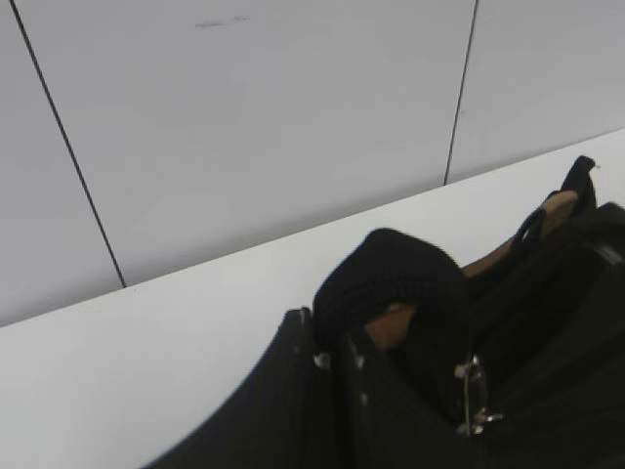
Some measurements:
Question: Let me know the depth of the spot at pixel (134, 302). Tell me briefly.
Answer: The camera is 42.4 cm from the spot at pixel (134, 302).

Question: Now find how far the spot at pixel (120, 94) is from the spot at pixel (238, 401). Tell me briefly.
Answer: 35.8 cm or so.

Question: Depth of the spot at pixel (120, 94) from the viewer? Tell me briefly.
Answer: Around 38.0 cm.

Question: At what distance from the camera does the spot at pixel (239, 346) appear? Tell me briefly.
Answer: 39.0 cm, roughly.

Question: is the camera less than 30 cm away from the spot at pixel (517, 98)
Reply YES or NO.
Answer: NO.

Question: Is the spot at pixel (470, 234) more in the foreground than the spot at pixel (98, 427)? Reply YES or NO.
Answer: NO.

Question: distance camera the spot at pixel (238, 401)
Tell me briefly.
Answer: Around 7.8 cm.

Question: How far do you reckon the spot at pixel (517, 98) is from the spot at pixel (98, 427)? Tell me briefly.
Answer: It comes to 54.5 cm.

